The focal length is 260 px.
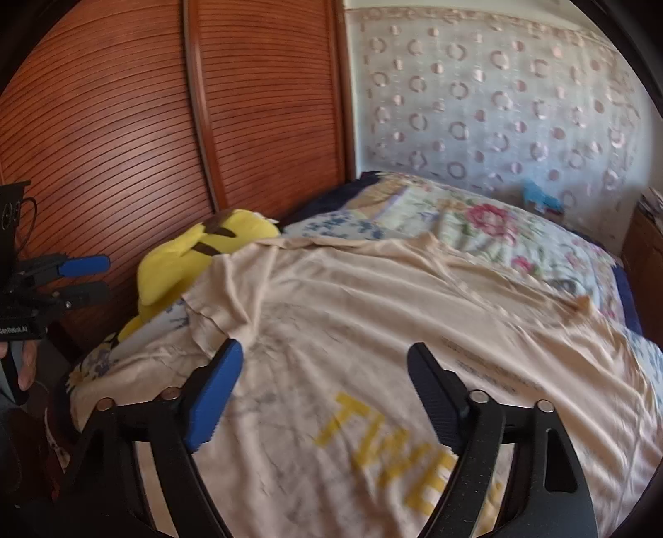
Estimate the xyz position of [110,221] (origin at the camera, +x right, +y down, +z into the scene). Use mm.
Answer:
(-586, -146, 510)

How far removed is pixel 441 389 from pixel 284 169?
0.986m

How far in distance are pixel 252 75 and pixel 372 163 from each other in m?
1.601

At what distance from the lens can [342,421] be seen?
158 mm

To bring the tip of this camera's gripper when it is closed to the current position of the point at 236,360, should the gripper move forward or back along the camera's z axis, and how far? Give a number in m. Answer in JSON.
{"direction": "back", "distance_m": 0.029}

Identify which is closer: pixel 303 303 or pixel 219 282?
pixel 303 303

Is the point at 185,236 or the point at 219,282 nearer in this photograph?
the point at 219,282

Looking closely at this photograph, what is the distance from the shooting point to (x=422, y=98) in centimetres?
146.1

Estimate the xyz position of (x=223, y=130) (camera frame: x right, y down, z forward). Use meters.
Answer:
(-0.316, -0.454, 0.667)

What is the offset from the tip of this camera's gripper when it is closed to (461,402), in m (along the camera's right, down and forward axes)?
(0.043, 0.005, -0.063)

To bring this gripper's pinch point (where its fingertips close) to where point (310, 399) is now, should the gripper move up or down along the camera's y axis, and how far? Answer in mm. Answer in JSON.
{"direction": "down", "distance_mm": 56}

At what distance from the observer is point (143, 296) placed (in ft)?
1.291

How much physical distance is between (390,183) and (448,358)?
3.594 ft

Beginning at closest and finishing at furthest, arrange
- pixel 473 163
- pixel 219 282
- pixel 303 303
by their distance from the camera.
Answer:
pixel 303 303, pixel 219 282, pixel 473 163

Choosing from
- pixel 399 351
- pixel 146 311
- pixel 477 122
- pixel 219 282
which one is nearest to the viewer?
pixel 399 351

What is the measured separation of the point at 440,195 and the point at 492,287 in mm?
1009

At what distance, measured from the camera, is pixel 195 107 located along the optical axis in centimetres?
56.1

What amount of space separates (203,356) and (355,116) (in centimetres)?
224.3

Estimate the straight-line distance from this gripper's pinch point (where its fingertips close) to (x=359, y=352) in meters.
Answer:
0.085

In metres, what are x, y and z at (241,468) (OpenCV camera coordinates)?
(-0.056, 0.132, 0.130)

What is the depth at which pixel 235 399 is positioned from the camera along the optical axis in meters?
0.173

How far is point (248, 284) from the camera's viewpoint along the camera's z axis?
280 millimetres

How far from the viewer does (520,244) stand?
753 millimetres

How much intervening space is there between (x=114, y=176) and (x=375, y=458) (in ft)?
2.584

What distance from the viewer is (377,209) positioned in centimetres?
89.9

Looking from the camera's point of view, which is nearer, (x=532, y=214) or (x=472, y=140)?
(x=532, y=214)

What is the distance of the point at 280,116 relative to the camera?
2.657 ft
